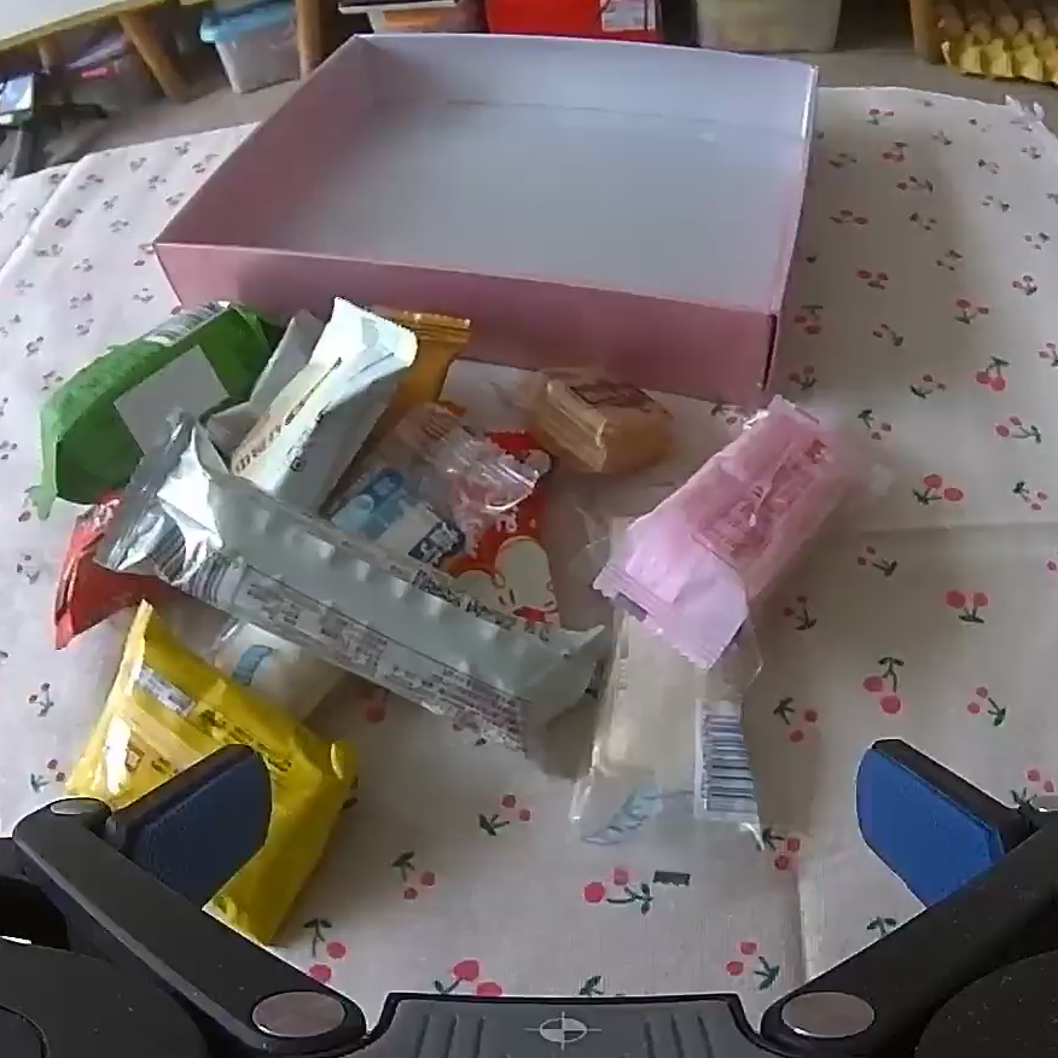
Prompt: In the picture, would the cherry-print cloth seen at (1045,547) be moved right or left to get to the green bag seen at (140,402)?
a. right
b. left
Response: b.

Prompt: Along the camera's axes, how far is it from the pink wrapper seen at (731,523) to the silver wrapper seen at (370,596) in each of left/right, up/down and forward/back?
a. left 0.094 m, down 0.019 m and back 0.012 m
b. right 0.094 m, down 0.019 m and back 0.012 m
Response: a.

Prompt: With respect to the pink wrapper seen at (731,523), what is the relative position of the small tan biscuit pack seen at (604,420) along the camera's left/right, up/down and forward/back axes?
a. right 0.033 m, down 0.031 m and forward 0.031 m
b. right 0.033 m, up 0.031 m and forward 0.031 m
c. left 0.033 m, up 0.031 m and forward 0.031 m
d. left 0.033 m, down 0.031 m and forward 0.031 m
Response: c.

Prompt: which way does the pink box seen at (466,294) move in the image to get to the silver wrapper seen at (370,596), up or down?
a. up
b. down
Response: b.

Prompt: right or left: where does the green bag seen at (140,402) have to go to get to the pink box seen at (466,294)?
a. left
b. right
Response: b.

